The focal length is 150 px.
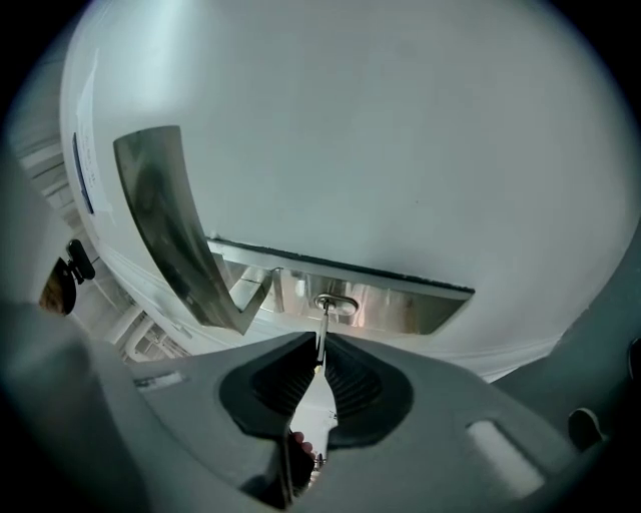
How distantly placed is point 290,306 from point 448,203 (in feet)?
0.45

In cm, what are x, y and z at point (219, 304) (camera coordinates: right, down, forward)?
(-5.7, 2.7, 7.4)

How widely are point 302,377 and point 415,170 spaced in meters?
0.14

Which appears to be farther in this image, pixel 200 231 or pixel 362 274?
pixel 362 274

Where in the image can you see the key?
(324, 324)

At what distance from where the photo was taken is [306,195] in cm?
8.0

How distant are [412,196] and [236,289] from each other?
0.461 ft

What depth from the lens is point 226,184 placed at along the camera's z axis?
8.4cm

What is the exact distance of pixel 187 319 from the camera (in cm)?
22.2

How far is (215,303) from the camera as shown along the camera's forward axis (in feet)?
0.24

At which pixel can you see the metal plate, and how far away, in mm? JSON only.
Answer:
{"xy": [422, 307], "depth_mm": 100}

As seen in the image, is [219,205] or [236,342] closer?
[219,205]

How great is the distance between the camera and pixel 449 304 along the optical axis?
0.308 feet

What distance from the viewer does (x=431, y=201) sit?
0.07 metres

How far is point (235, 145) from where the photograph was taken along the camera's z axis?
70mm

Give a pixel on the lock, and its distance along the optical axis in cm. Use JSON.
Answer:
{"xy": [336, 300], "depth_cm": 11.8}

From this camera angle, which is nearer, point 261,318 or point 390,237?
point 390,237

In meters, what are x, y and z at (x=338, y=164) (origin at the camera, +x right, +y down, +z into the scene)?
(0.008, -0.045, 0.067)

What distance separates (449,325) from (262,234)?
19.6 cm

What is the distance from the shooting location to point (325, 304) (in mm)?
121
